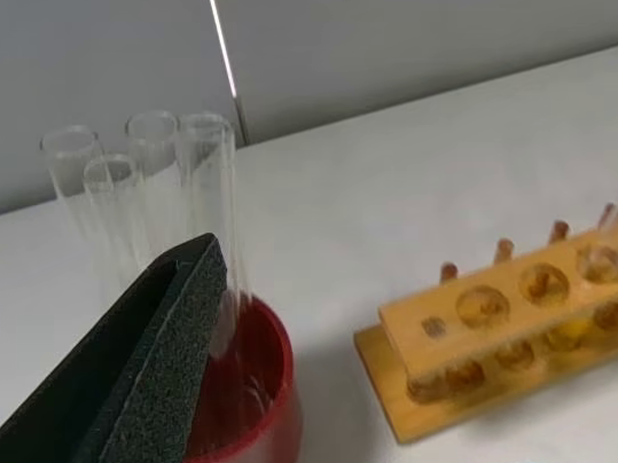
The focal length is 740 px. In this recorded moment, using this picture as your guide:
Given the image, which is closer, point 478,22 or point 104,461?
point 104,461

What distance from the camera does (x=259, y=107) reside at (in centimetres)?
49.2

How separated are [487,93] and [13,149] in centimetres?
29.5

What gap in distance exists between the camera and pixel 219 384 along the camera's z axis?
352 mm

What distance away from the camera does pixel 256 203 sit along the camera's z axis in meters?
0.47

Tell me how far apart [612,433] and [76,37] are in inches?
13.61

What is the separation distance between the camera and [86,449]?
0.270ft

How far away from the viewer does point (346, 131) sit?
1.633ft

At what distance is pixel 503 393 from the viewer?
0.37m

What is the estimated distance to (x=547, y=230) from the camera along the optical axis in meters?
0.44

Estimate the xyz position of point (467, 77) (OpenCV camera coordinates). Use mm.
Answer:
(113, -110, 522)

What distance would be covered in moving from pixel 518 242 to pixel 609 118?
12.6 centimetres

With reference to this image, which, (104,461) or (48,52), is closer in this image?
(104,461)

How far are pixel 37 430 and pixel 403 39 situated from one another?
1.405 feet

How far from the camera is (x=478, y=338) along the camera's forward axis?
302 mm

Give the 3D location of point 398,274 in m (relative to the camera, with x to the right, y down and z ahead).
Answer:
(0.053, 0.025, 0.429)

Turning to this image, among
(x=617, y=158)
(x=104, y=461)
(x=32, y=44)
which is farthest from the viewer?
(x=617, y=158)
